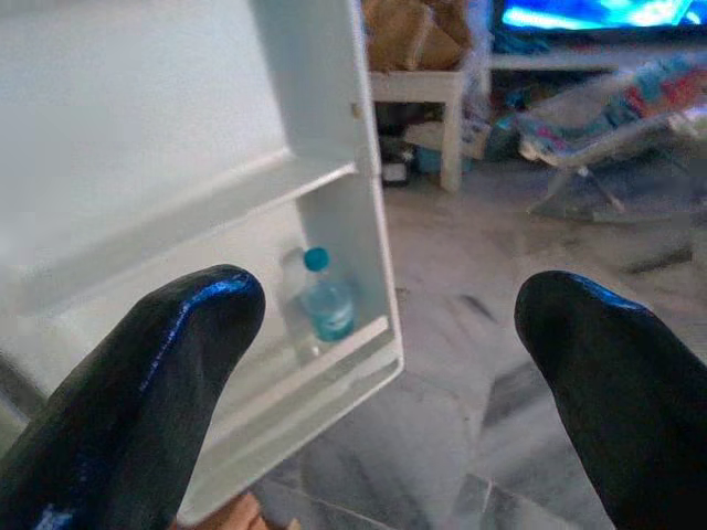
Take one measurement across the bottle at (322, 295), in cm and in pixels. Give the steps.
Physical size: about 6.4 cm
Opposite edges: (302, 305), (346, 284)
Size in pixels = sqrt((346 - 302)^2 + (305 - 284)^2) = 49 px
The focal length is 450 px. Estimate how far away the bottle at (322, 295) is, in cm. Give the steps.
Depth = focal length * physical size / size in pixels = 450 * 6.4 / 49 = 58.8 cm
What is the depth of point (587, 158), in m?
1.24
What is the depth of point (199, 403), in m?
0.08
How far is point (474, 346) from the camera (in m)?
1.06
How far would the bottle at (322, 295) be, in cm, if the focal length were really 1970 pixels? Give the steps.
Depth = focal length * physical size / size in pixels = 1970 * 6.4 / 49 = 257.3 cm
